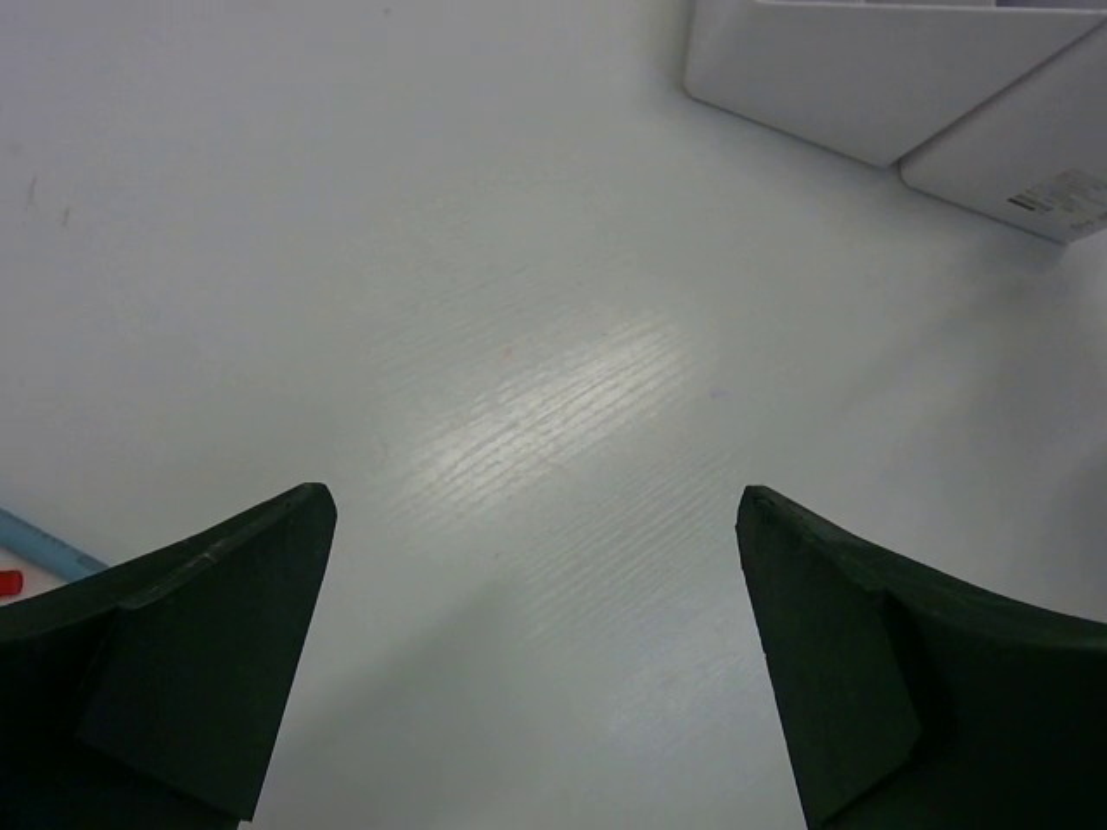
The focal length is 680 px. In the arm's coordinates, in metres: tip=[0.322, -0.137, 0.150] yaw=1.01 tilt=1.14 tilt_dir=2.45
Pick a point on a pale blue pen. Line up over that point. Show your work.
Pale blue pen: at (21, 536)
Going straight down, the gripper lands at: (448, 541)
Error right in the image ≈ -0.156 m
Error up in the image ≈ -0.002 m
Image right, in the arm's axes = (cos(yaw), sin(yaw)) = (cos(1.01), sin(1.01)) = (0.532, 0.847)
Image up, in the arm's axes = (-sin(yaw), cos(yaw)) = (-0.847, 0.532)
Move = error right × image right + error up × image up = -0.156 × (0.532, 0.847) + (-0.002) × (-0.847, 0.532) = (-0.081, -0.133) m
Target = tip + move = (0.322, -0.137) + (-0.081, -0.133) = (0.241, -0.270) m
Length of the move = √((-0.081)² + (-0.133)²) = 0.156 m
Lined up already (within 0.02 m)? 0.156 ≥ 0.02, so no
